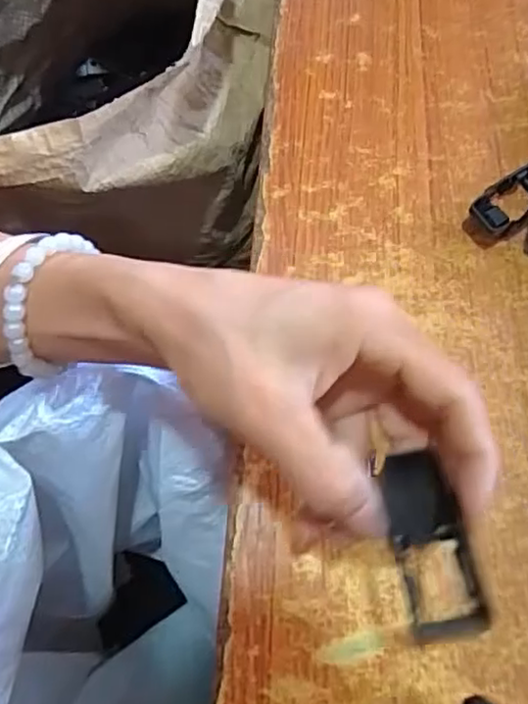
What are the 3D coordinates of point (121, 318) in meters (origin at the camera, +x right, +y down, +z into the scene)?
(-0.049, -0.016, 0.230)

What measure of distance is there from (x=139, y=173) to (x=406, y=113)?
15.4 centimetres

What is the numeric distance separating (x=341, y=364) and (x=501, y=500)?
4.76 inches

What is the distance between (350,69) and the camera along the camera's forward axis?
0.328 meters

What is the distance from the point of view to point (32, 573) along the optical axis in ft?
1.102

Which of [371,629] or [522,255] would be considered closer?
[371,629]

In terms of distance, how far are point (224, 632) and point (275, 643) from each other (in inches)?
0.78

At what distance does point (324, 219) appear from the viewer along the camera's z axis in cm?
30.9

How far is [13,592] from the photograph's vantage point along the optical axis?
329 millimetres

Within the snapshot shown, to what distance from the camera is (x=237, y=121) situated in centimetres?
39.6

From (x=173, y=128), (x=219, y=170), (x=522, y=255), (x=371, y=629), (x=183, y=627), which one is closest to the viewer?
(x=371, y=629)

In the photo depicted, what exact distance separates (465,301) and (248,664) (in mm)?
173

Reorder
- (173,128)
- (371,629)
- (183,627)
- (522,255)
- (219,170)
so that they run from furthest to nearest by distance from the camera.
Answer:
(183,627)
(219,170)
(173,128)
(522,255)
(371,629)

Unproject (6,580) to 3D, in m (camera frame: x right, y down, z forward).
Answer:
(-0.113, 0.094, 0.325)

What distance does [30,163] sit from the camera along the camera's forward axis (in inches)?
11.77

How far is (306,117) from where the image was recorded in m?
0.319

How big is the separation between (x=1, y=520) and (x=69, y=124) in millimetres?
184

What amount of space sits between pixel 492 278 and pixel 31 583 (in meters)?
0.262

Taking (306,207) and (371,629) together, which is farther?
(306,207)

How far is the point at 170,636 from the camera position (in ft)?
1.676

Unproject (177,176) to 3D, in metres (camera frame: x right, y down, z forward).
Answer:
(-0.051, -0.110, 0.370)

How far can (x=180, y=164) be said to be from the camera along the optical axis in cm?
36.5
